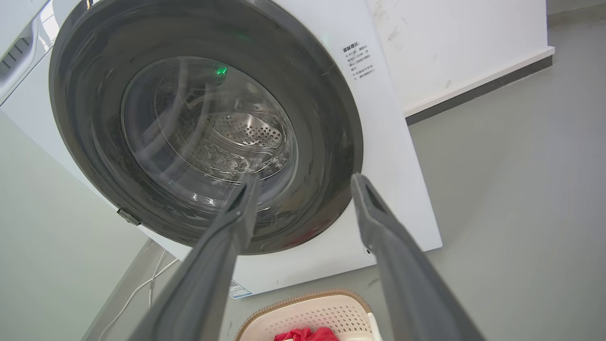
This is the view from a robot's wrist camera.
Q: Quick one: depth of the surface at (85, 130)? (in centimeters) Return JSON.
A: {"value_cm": 38.0}
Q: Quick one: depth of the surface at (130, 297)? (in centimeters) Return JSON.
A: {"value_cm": 111.6}
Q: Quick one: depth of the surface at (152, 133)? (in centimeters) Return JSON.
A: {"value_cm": 44.1}
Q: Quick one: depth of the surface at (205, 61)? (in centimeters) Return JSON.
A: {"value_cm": 33.0}
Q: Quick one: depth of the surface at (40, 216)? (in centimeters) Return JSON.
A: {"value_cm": 94.0}
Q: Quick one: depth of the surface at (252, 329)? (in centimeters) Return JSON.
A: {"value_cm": 51.1}
